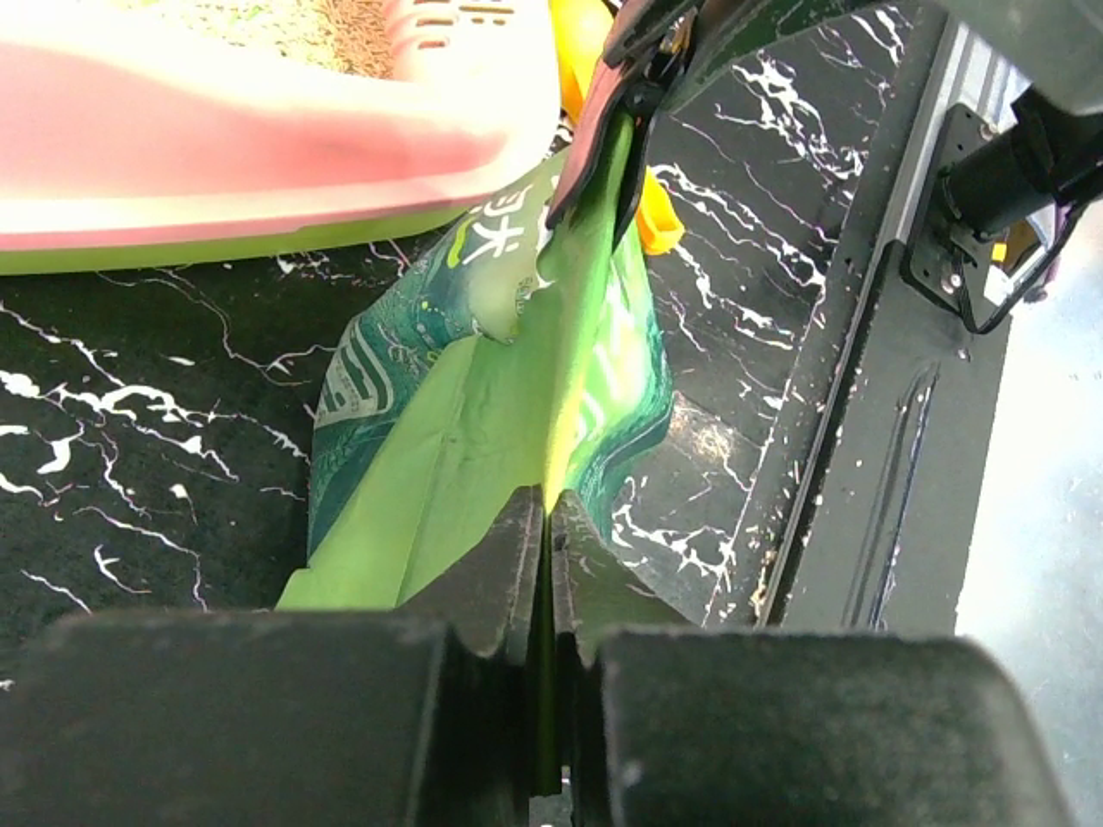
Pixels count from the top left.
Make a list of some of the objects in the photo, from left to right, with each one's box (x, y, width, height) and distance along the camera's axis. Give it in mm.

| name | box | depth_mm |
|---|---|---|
| pink litter box | [0, 0, 560, 274] | 214 |
| yellow plastic scoop | [550, 0, 134, 255] | 389 |

